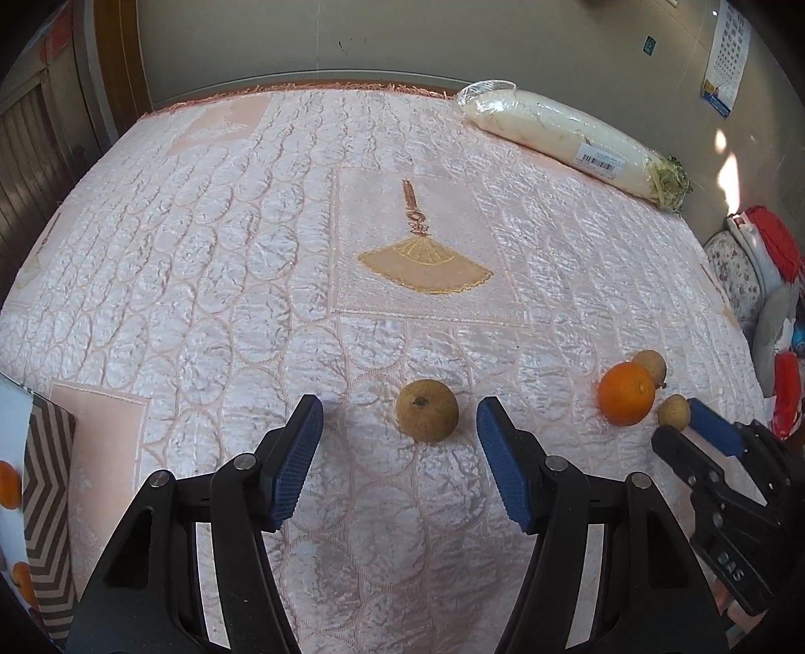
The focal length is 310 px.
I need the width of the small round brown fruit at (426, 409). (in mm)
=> Around 24 mm across.
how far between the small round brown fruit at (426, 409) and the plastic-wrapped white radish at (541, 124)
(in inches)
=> Around 11.8 in, point to point.
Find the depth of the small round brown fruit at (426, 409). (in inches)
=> The depth is 4.3 in.
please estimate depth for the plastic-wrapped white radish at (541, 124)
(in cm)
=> It's 23.8 cm away.
